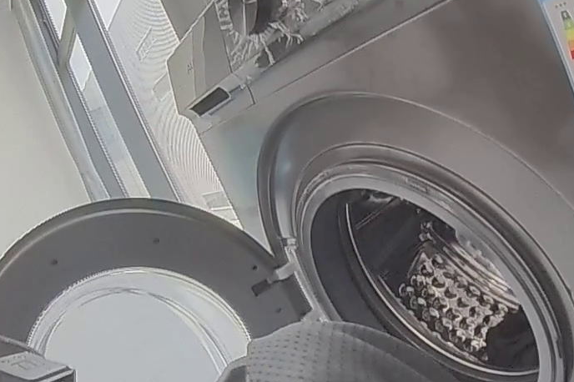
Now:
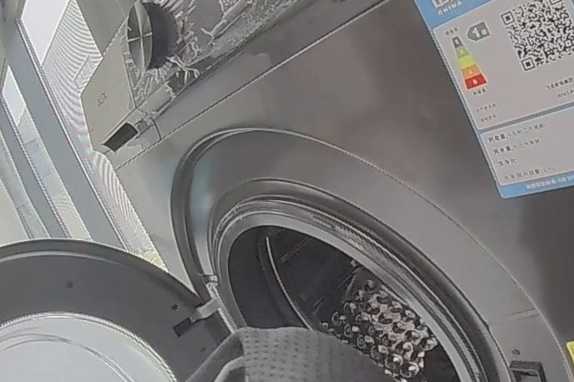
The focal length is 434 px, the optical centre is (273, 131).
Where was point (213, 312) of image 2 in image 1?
[290, 274]
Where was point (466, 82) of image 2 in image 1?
[572, 52]
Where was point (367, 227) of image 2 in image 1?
[459, 191]
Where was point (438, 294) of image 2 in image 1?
[524, 259]
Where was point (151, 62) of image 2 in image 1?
[253, 27]
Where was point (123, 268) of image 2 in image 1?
[207, 228]
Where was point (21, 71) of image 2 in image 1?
[89, 40]
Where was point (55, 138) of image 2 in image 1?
[121, 105]
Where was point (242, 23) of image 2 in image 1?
out of view
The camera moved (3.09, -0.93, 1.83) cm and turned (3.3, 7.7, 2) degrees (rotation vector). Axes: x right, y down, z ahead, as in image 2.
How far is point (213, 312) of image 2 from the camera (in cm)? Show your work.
In image 1: (290, 274)
Lens distortion: too large to triangulate
Depth by eye ~ 52.5 cm
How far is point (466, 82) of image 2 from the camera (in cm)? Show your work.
In image 1: (572, 52)
Lens distortion: too large to triangulate
Depth by eye ~ 19.0 cm
